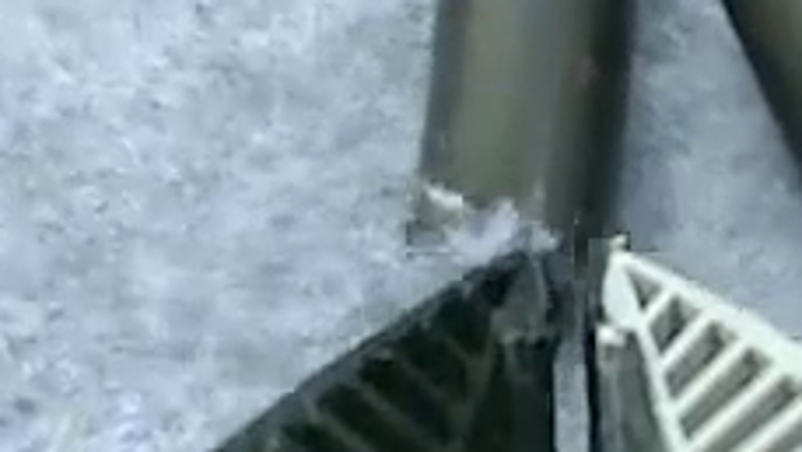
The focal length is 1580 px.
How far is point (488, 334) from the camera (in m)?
0.121
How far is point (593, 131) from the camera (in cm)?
13.3
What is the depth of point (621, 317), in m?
0.122
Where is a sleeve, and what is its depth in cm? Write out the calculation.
Location: (534, 40)
Edges: (431, 39), (630, 60)
Size in the image = √((630 − 431)² + (60 − 39)²) = 200 px
Actual size ≈ 1.7 cm
Depth = focal length × actual size ÷ size in the image = 1580 × 1.7 ÷ 200 = 13.4 cm
